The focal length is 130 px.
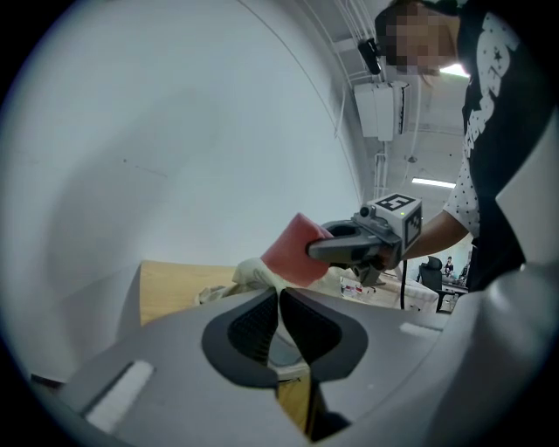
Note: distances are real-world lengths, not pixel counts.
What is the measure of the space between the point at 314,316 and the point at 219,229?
1.510ft

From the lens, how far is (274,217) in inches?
26.64

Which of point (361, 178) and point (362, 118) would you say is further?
point (361, 178)

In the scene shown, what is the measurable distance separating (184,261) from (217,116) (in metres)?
0.51

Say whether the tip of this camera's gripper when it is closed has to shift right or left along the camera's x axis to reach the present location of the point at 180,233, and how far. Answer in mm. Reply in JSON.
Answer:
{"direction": "left", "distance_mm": 320}

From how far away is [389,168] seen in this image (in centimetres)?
268.6

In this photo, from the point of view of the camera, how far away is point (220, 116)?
1.229 ft

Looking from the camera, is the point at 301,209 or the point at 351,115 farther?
the point at 351,115

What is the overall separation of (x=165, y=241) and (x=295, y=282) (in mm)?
391

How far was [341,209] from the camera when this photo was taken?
64.26 inches

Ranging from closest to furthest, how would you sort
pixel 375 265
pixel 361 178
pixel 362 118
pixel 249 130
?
pixel 375 265, pixel 249 130, pixel 362 118, pixel 361 178

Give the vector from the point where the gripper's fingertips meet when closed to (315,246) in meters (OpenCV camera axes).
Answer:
(0.038, -0.021, 0.054)

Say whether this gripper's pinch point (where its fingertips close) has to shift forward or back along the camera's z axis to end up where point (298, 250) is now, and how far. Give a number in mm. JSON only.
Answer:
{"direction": "forward", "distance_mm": 61}

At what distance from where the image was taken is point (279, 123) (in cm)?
59.8

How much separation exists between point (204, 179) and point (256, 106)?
0.41m

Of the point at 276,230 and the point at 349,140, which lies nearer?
the point at 276,230

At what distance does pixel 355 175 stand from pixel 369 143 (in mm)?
792

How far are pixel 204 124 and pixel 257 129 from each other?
0.23 m

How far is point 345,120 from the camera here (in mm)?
1522

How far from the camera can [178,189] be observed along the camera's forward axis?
331 mm

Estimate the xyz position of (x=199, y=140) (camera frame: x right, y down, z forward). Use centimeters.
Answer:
(-25.9, -26.0, 34.6)

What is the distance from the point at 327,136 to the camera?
106.6 cm

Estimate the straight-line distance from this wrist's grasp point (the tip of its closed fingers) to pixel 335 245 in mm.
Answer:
83

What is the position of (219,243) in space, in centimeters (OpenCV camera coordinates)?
(-22.7, 8.3, 46.5)

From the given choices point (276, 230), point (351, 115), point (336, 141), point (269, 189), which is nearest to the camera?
point (269, 189)

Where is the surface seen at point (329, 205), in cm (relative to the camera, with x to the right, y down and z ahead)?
(50.2, -15.9, 127.7)

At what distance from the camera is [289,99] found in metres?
0.62
